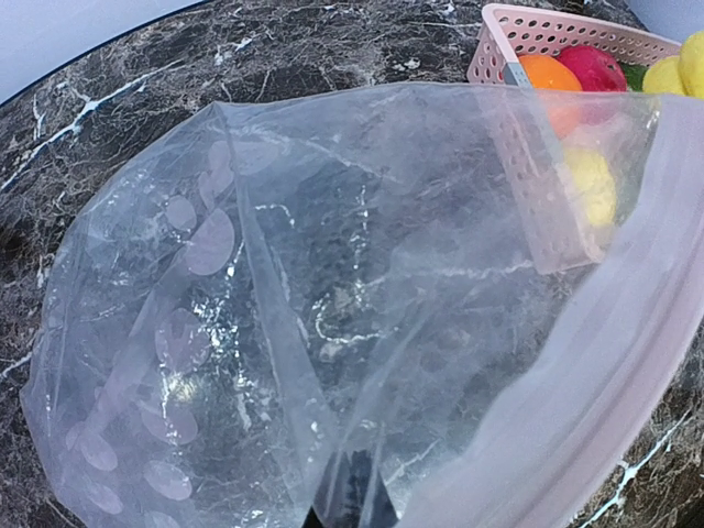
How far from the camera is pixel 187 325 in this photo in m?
0.25

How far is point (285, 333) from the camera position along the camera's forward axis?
0.25m

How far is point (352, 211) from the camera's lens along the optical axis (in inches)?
10.68

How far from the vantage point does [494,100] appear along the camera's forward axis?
28.2 centimetres

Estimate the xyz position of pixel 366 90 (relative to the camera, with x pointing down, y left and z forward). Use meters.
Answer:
(-0.147, -0.020, 0.295)

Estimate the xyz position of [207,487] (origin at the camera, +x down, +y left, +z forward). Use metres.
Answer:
(0.156, 0.095, 0.222)

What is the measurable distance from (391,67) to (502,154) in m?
0.12

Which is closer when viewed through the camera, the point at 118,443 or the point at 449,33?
the point at 118,443

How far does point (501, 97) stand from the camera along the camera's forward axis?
0.28m

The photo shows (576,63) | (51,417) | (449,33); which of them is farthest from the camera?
(449,33)

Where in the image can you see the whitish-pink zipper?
(616, 363)

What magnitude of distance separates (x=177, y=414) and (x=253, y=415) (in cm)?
5.6

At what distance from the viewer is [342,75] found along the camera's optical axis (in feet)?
0.98

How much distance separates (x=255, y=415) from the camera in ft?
0.78

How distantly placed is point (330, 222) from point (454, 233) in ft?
0.30

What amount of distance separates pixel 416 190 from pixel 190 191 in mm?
171

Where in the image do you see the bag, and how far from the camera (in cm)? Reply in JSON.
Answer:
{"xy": [275, 308], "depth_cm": 25.5}

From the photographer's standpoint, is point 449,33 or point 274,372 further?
point 449,33

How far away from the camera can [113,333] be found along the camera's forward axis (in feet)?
0.81
